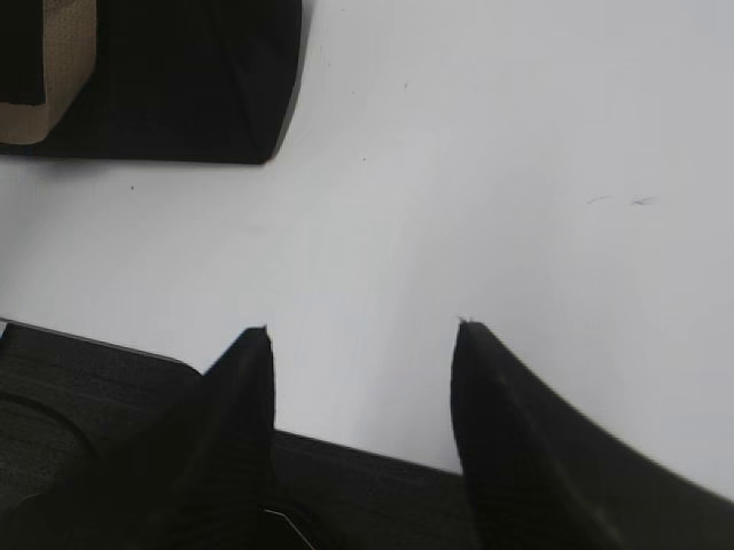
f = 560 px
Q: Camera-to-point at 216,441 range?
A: 8 cm
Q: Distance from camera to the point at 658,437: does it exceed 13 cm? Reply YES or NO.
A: YES
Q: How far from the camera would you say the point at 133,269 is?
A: 37 cm
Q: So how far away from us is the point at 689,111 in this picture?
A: 37 cm
